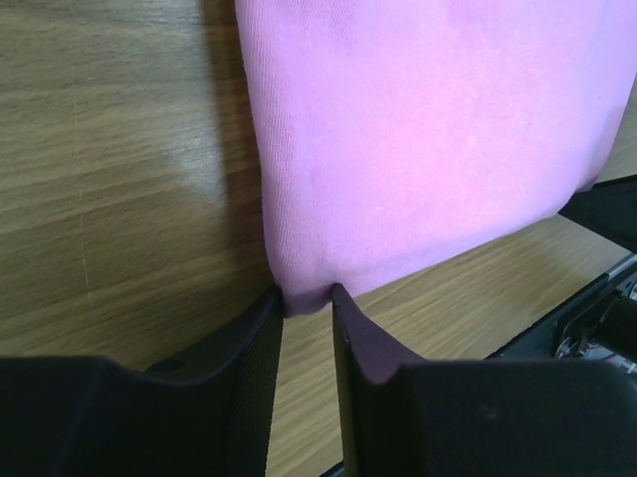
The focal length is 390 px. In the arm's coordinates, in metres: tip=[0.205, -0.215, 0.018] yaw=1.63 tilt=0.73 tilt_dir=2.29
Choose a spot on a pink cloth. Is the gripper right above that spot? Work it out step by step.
Pink cloth: pixel (425, 126)
Where the gripper would land: (304, 292)
Offset right in the picture ≈ 0.052 m
Offset up in the picture ≈ 0.058 m
Picture right, in the arm's axes = (cos(yaw), sin(yaw)) = (cos(1.63), sin(1.63)) = (-0.059, 0.998)
Picture up, in the arm's axes = (-sin(yaw), cos(yaw)) = (-0.998, -0.059)
Move = offset right × picture right + offset up × picture up = 0.052 × (-0.059, 0.998) + 0.058 × (-0.998, -0.059) = (-0.061, 0.048) m
Target = tip + move = (0.205, -0.215) + (-0.061, 0.048) = (0.144, -0.167) m
Distance to move = √((-0.061)² + 0.048²) = 0.078 m
Lined up (within 0.02 m)? 0.078 ≥ 0.02, so no
